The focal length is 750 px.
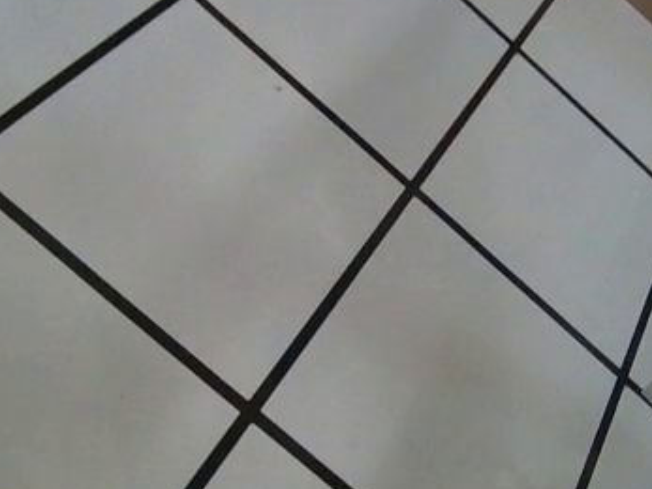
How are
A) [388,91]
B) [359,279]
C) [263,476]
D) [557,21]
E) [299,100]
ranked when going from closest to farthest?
[263,476] < [359,279] < [299,100] < [388,91] < [557,21]

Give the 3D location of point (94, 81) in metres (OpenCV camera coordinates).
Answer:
(-0.067, -0.047, 0.217)

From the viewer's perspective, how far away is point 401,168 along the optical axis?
0.256 metres

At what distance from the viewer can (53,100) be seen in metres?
0.208

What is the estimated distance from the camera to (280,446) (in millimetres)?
195

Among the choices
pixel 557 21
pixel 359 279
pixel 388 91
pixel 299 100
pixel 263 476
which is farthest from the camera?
pixel 557 21

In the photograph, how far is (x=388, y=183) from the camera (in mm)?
251

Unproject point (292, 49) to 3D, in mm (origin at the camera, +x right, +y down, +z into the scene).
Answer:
(-12, -66, 257)

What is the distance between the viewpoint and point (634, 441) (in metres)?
0.251

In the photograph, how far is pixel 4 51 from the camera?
0.208 m

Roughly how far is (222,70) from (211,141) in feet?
0.092

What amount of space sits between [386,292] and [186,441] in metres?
0.079

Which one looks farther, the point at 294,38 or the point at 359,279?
the point at 294,38

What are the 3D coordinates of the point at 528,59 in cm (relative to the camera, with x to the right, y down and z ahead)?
(8.5, -7.7, 31.6)

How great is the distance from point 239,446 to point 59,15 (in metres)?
0.136

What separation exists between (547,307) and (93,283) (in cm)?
15.4

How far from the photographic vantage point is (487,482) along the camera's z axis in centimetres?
21.8

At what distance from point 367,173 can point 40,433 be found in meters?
0.131

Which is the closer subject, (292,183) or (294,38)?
(292,183)

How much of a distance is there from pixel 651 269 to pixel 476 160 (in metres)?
0.085

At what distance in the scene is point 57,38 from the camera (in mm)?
217

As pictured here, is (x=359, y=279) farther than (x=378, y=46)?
No

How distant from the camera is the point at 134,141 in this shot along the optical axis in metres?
0.214
